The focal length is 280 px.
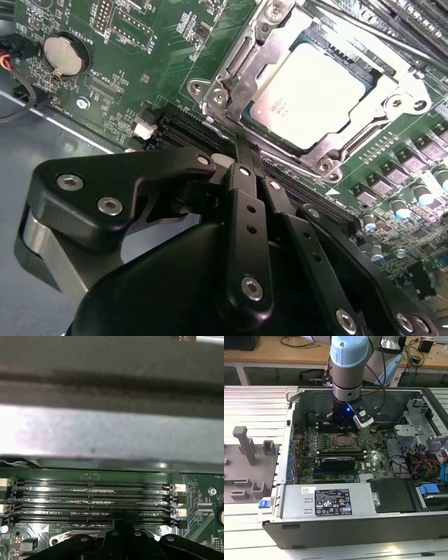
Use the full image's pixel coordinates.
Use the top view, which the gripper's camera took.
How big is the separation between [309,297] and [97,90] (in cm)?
14.9

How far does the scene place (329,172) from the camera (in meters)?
0.16

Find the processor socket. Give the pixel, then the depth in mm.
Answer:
(230, 84), 137 mm

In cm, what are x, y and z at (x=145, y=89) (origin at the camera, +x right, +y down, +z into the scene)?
(-4.3, -4.2, 15.2)

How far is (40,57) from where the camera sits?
5.94 inches

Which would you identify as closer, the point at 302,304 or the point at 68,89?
the point at 302,304

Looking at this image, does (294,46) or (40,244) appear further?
(294,46)

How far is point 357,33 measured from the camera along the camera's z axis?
4.59 inches

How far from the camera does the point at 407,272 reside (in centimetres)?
20.6

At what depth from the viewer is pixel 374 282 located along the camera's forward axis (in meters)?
0.09

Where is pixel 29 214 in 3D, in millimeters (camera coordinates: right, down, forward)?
(-49, 12, 70)

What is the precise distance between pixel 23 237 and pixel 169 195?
0.05 meters

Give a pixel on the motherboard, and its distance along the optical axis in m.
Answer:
(139, 42), 0.137 m

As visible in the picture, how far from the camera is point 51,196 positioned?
0.213ft

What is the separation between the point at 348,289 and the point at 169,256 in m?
0.07

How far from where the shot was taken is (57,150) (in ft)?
0.52

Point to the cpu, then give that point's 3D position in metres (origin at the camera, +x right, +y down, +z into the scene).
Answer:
(311, 97), at (0.042, -0.033, 0.131)

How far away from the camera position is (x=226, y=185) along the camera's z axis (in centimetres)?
10.9

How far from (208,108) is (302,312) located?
108 mm

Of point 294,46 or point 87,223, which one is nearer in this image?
point 87,223
